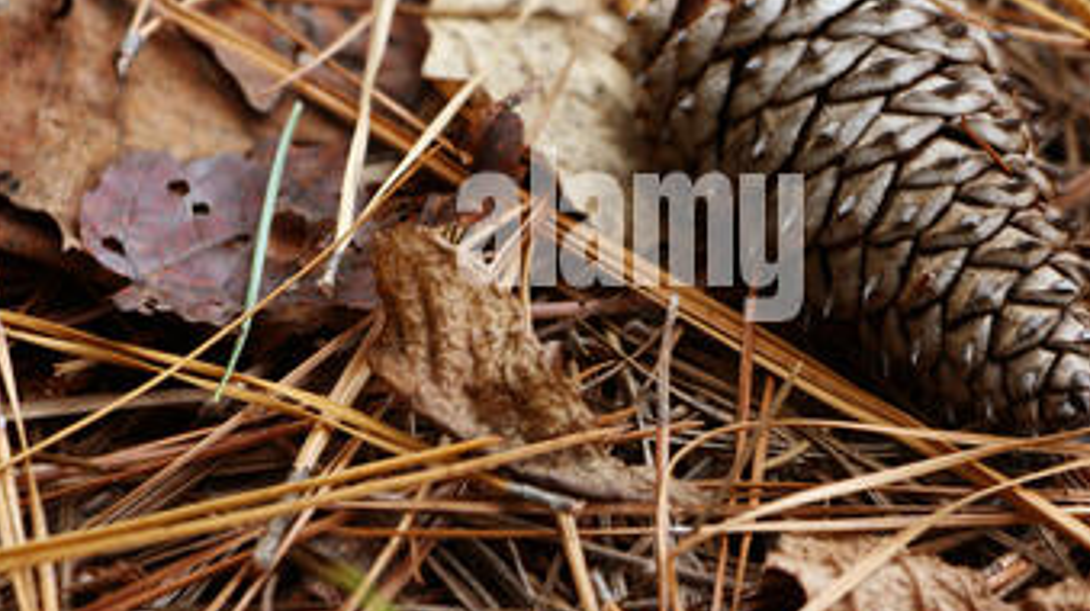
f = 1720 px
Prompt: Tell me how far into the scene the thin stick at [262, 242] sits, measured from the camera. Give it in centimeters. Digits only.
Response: 24.0

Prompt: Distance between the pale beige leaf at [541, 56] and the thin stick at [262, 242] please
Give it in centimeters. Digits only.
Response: 5.8

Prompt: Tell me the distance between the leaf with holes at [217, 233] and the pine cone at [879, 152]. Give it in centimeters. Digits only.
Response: 9.4

